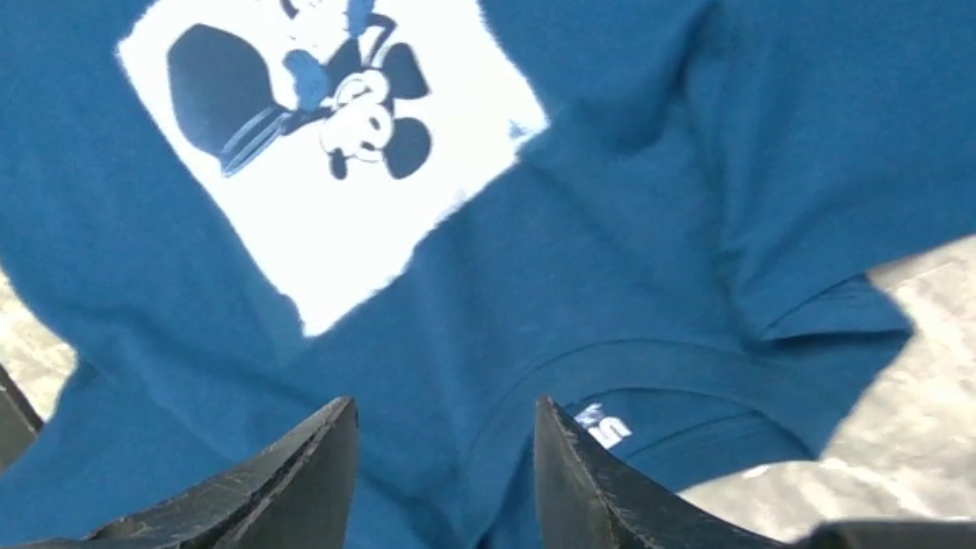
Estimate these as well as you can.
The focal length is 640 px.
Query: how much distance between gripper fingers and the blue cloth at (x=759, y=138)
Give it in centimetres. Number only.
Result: 19.4
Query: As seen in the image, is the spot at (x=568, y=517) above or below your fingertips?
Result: below
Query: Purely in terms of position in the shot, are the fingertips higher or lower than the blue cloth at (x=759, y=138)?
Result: lower
